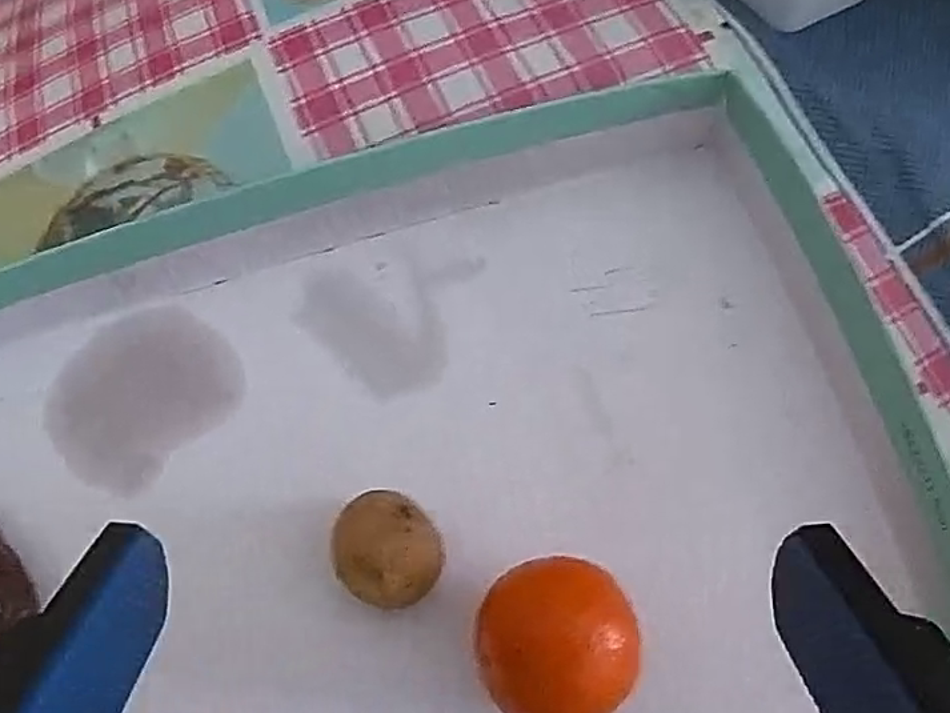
> From the viewpoint of someone facing the lens, which side is the orange @ x=552, y=624 on when compared to the small brown round fruit @ x=389, y=551, left or right?
left
> If paper is unrolled rightward across the image from beyond both, which of the orange @ x=552, y=624 or the small brown round fruit @ x=389, y=551 vanishes under it first?
the small brown round fruit
